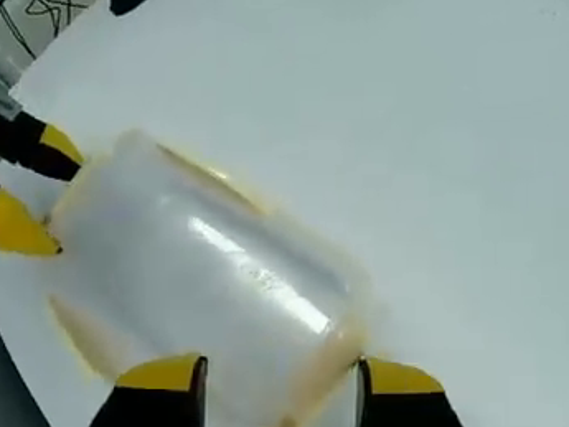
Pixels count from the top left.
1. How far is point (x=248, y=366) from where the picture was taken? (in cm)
approx. 19.3 cm
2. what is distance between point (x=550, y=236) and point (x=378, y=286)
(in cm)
approx. 12.4 cm
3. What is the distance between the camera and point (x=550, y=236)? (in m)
approx. 0.181 m
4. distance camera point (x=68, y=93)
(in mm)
approx. 357 mm
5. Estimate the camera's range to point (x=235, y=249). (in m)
approx. 0.223 m
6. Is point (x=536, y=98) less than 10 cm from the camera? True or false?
false
